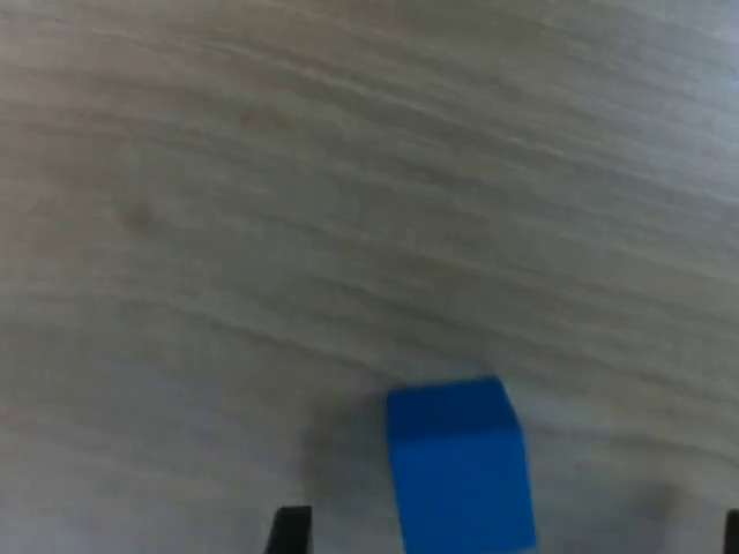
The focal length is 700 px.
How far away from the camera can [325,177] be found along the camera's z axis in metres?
0.146

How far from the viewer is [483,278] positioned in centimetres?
15.0

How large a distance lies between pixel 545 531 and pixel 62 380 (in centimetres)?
11.3

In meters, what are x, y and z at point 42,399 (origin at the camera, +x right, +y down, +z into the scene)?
(-0.072, 0.027, 0.157)

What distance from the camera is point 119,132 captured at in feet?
0.474

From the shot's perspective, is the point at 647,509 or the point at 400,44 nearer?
the point at 400,44

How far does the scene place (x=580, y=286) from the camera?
0.493 feet

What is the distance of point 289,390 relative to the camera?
0.511 ft

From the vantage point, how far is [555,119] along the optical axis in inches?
5.64

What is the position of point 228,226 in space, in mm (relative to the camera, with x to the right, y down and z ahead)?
(-29, -11, 148)

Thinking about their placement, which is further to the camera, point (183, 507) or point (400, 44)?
point (183, 507)

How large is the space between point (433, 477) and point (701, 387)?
6.6 cm

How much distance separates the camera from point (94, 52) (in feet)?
0.464

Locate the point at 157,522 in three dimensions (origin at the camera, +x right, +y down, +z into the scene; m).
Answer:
(-0.048, 0.056, 0.163)

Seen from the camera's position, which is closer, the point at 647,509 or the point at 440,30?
the point at 440,30

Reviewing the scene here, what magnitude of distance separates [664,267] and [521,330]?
32mm

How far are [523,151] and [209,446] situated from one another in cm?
9.4

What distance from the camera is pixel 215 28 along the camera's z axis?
0.140m

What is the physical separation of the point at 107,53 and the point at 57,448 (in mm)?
86

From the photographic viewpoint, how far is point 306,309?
152mm

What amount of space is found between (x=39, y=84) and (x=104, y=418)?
72 millimetres
